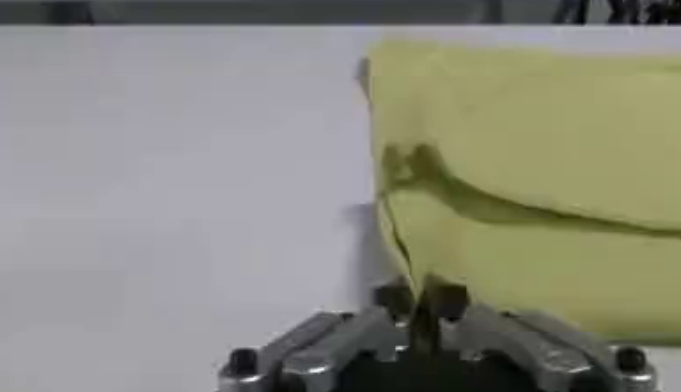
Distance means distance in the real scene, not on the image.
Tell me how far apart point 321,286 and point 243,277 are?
3.2cm

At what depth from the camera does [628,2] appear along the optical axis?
40.89 inches

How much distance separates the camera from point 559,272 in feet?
0.753

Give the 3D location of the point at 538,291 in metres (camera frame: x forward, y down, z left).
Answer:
(0.214, 0.035, -0.073)

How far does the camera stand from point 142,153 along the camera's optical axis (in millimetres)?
329

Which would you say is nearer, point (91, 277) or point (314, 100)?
point (91, 277)

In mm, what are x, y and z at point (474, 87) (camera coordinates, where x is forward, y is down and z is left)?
(389, -74, -91)

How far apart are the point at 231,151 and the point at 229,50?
0.159 metres

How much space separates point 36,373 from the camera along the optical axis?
207mm

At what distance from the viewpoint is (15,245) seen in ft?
0.869

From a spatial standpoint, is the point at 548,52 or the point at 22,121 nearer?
the point at 22,121

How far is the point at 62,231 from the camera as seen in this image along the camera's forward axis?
0.895 ft

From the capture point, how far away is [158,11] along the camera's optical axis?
4.104 feet

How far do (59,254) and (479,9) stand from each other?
1169mm

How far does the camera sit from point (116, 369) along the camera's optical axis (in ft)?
0.681

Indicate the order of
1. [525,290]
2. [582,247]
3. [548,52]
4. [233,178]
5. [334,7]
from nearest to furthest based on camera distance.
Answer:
[525,290], [582,247], [233,178], [548,52], [334,7]

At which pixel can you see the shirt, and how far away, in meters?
(667, 196), 0.270 meters

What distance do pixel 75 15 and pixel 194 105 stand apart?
3.363 ft
